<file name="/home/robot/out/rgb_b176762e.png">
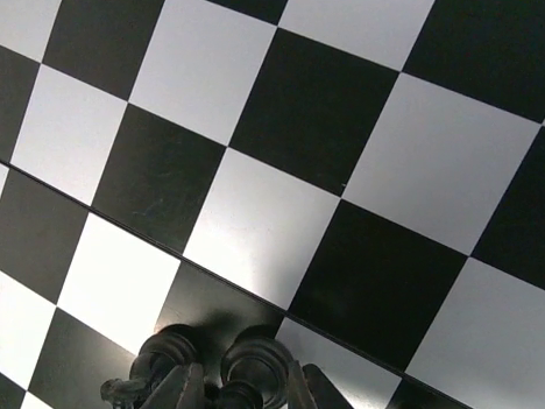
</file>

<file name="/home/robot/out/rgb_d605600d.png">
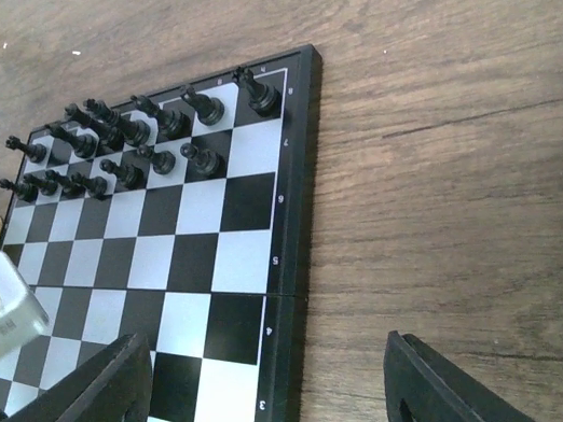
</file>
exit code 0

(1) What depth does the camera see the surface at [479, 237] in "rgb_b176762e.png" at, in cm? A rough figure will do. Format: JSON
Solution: {"result_cm": 10}
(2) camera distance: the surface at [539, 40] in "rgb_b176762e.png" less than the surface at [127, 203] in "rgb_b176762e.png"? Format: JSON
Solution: {"result": true}
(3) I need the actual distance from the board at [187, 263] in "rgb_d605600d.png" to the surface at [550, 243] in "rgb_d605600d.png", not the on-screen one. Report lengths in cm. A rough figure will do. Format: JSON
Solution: {"result_cm": 17}
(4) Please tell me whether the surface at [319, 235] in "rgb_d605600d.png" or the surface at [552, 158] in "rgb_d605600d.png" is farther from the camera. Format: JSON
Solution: {"result": "surface at [319, 235] in \"rgb_d605600d.png\""}
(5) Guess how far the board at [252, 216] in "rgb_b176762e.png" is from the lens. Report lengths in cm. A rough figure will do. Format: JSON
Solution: {"result_cm": 12}
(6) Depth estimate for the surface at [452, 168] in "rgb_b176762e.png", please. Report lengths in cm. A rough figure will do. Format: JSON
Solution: {"result_cm": 11}
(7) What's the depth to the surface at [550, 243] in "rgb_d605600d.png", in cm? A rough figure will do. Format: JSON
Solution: {"result_cm": 17}
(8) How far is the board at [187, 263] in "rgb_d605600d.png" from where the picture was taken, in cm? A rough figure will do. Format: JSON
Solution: {"result_cm": 23}
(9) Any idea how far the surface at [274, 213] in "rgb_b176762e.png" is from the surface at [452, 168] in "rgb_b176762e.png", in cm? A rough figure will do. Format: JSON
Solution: {"result_cm": 4}
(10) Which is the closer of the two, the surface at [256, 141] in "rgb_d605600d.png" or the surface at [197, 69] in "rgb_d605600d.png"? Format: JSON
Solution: {"result": "surface at [256, 141] in \"rgb_d605600d.png\""}
